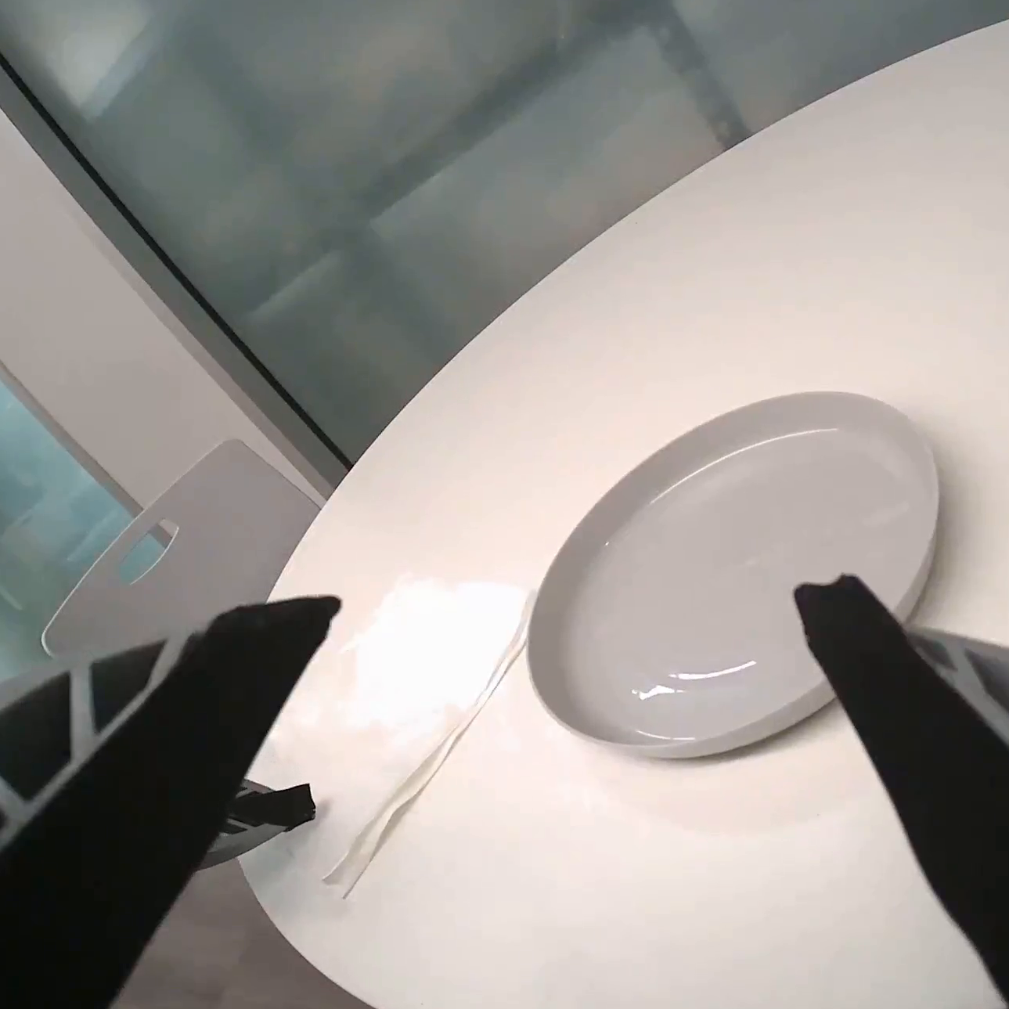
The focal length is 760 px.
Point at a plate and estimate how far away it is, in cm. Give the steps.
Position in the image: (735, 570)
Edges: (591, 739), (889, 407)
Apparent size = sqrt((889 - 591)**2 + (739 - 407)**2) = 446 px
Actual size ~ 18.0 cm
Depth = focal length * actual size / apparent size = 760 * 18.0 / 446 = 30.7 cm
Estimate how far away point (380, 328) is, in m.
1.299
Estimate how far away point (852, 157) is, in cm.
62.5
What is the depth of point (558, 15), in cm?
96.0
